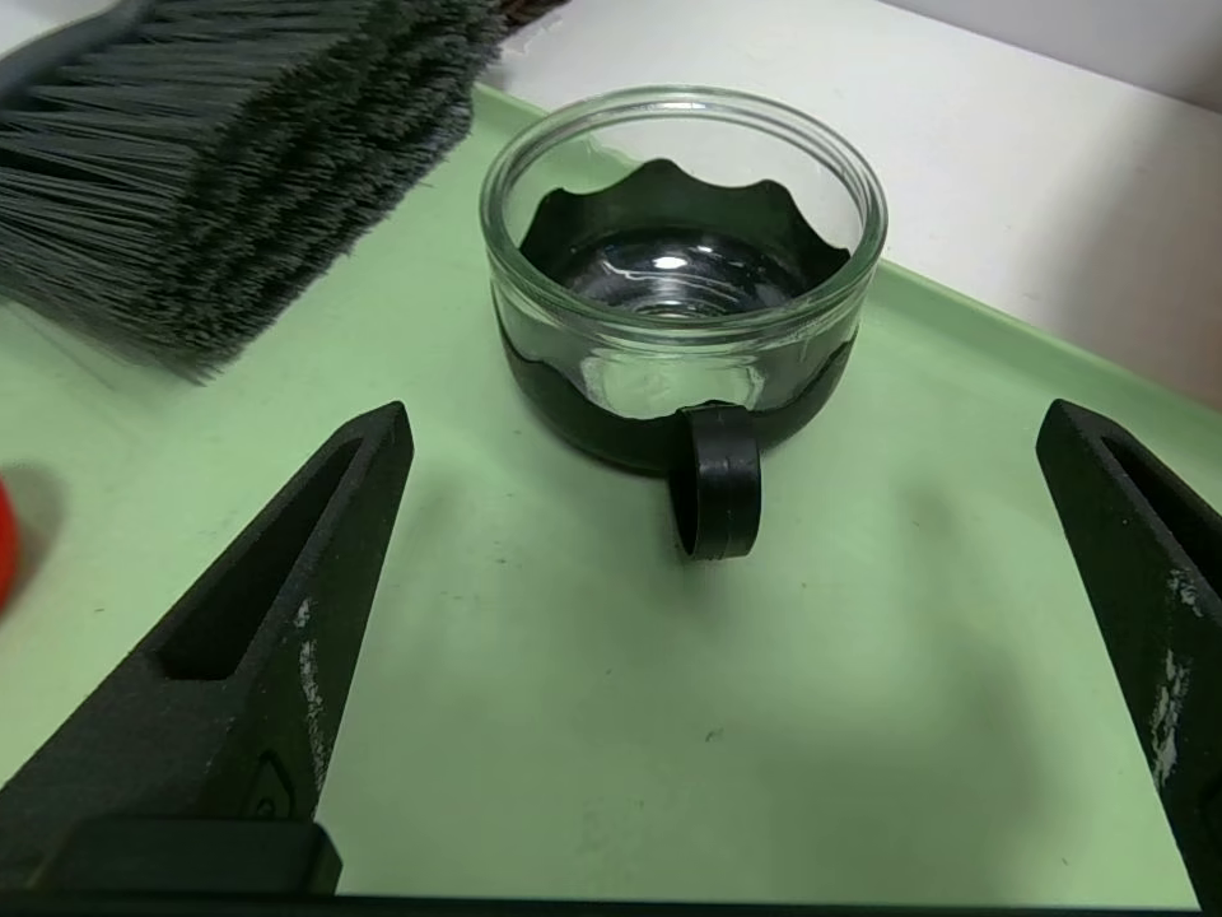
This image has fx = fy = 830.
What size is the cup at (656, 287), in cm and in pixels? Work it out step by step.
Physical span ≈ 8.2 cm
Endpoints: (482, 197), (836, 381)
Span in the image = √((836 - 482)² + (381 - 197)²) = 399 px
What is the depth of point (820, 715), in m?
0.157
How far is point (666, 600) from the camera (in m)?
0.171
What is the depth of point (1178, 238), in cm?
25.9
